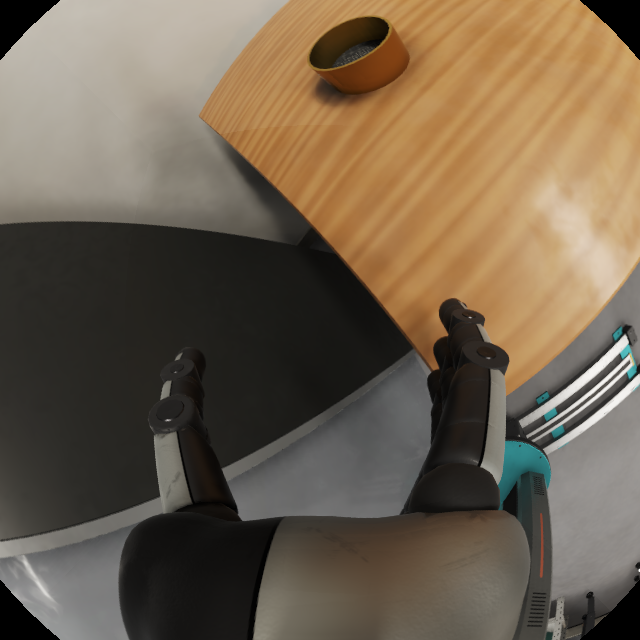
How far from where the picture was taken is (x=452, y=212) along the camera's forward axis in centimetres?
15.6

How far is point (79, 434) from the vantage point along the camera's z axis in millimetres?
152

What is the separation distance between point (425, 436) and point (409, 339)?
64.2 centimetres

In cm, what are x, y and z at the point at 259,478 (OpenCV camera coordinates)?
(-8.8, 23.0, 30.3)

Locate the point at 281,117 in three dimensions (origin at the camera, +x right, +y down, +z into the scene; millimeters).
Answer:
(-50, -264, 246)

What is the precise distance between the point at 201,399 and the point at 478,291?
0.185 metres

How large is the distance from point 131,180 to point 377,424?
3.090ft

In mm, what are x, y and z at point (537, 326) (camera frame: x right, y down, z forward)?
(152, 5, 127)

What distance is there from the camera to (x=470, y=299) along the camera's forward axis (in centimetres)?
15.7

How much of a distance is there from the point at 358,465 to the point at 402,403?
299 millimetres

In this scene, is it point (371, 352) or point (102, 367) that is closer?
point (102, 367)

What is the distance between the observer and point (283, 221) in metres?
1.042

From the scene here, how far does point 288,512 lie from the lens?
0.960 feet

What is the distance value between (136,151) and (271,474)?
0.810 meters

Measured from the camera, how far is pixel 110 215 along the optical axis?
20.46 inches

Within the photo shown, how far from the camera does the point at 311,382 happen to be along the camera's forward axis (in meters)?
0.440

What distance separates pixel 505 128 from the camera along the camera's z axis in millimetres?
114

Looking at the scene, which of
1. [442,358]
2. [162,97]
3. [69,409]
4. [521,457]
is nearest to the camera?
[442,358]

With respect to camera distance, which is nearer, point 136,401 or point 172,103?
point 136,401

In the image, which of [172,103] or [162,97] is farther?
[172,103]

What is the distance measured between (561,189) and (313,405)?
43.5 centimetres

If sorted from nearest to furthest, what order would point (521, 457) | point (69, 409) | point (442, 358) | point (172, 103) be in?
point (442, 358)
point (69, 409)
point (172, 103)
point (521, 457)

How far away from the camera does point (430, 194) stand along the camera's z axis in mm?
164
